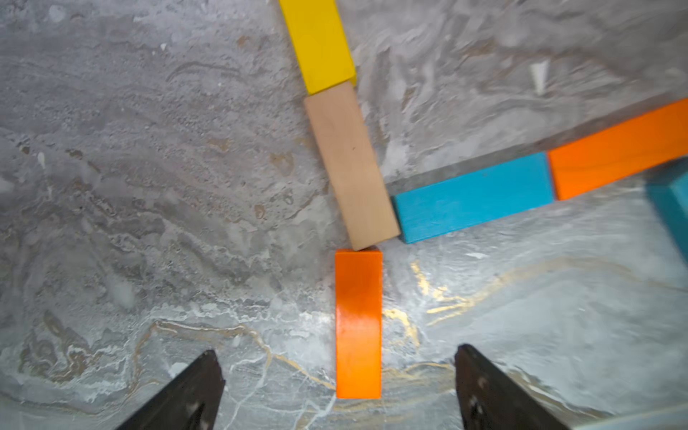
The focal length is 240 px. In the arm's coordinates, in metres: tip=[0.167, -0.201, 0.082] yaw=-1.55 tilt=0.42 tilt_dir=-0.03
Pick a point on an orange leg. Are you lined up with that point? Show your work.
Orange leg: pixel (358, 323)
Going straight down, the gripper lands at: (336, 304)
Offset right in the picture ≈ 0.013 m
Offset up in the picture ≈ -0.011 m
Picture right, in the arm's axes = (cos(yaw), sin(yaw)) = (cos(-1.55), sin(-1.55)) = (0.021, -1.000)
Picture up, in the arm's axes = (-sin(yaw), cos(yaw)) = (1.000, 0.021)
Move = offset right × picture right + offset up × picture up = 0.013 × (0.021, -1.000) + (-0.011) × (1.000, 0.021) = (-0.011, -0.013) m
Goal = tip + move = (0.167, -0.201) + (-0.011, -0.013) = (0.156, -0.214) m
Length of the move = √((-0.011)² + (-0.013)²) = 0.017 m
Lined up (within 0.02 m)? 0.017 < 0.02, so yes
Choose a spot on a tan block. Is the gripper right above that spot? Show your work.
Tan block: pixel (349, 164)
Going straight down, the gripper lands at: (336, 304)
Offset right in the picture ≈ 0.008 m
Offset up in the picture ≈ 0.078 m
Picture right, in the arm's axes = (cos(yaw), sin(yaw)) = (cos(-1.55), sin(-1.55)) = (0.021, -1.000)
Picture up, in the arm's axes = (-sin(yaw), cos(yaw)) = (1.000, 0.021)
Move = offset right × picture right + offset up × picture up = 0.008 × (0.021, -1.000) + 0.078 × (1.000, 0.021) = (0.078, -0.006) m
Goal = tip + move = (0.167, -0.201) + (0.078, -0.006) = (0.245, -0.207) m
Length of the move = √(0.078² + (-0.006)²) = 0.078 m
Lined up (within 0.02 m)? 0.078 ≥ 0.02, so no
